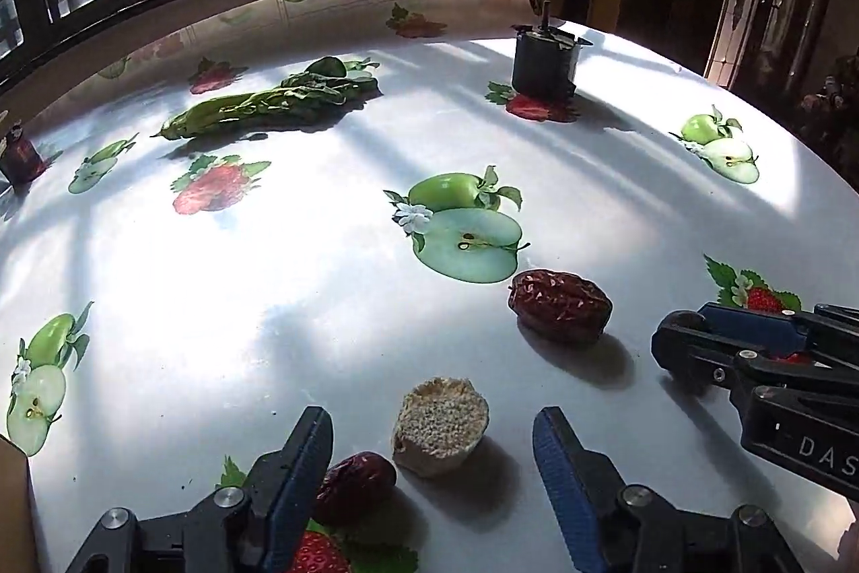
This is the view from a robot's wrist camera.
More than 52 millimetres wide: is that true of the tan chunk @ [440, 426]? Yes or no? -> No.
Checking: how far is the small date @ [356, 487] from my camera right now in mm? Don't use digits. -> One hundred nineteen millimetres.
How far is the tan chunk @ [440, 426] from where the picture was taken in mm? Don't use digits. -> One hundred twenty-nine millimetres.
